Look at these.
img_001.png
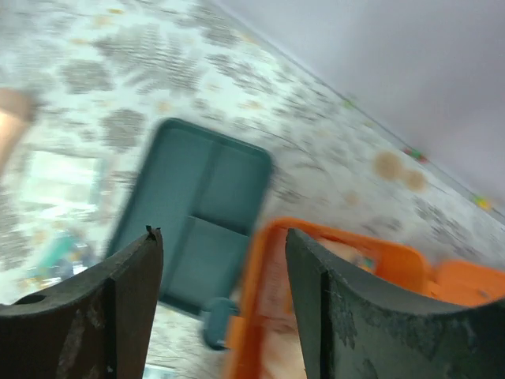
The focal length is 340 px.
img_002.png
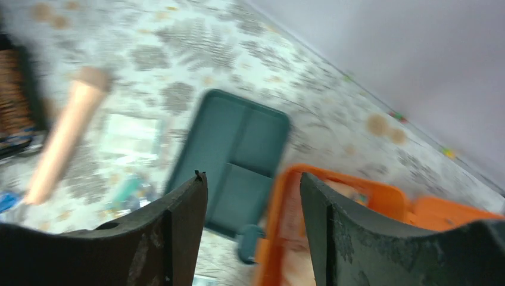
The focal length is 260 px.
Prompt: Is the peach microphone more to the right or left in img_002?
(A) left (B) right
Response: (A) left

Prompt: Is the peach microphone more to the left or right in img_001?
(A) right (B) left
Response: (B) left

